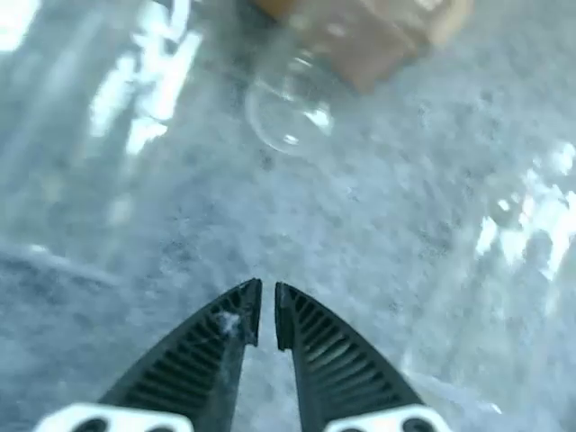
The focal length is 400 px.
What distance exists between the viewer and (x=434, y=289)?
0.162 meters

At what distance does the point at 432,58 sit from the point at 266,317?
4.96 inches

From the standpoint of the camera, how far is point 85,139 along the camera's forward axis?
0.126m

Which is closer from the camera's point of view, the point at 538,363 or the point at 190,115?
the point at 190,115

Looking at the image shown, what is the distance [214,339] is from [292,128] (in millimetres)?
82

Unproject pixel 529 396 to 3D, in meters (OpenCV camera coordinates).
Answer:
(0.098, 0.076, 0.172)

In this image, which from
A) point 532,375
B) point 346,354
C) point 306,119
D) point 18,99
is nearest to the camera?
point 346,354

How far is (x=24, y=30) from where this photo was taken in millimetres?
123

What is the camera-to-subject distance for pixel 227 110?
0.141 meters

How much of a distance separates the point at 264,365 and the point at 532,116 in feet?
0.532

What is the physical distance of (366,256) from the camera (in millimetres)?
154

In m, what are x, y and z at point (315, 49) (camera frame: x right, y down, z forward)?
(0.006, -0.064, 0.155)

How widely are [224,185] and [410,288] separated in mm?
82

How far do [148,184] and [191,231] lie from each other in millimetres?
20

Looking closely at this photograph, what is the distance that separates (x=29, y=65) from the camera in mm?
122

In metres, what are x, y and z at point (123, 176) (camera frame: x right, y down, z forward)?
(-0.055, -0.012, 0.128)

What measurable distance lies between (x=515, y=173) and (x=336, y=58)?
95 millimetres

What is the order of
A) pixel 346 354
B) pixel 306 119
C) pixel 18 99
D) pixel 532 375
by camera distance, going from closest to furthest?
pixel 346 354
pixel 18 99
pixel 306 119
pixel 532 375

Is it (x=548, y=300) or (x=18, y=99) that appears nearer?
(x=18, y=99)

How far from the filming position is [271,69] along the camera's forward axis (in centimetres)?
14.8

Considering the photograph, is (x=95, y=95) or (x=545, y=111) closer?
(x=95, y=95)

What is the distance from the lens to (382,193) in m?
0.158

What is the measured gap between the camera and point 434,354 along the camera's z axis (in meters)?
0.159
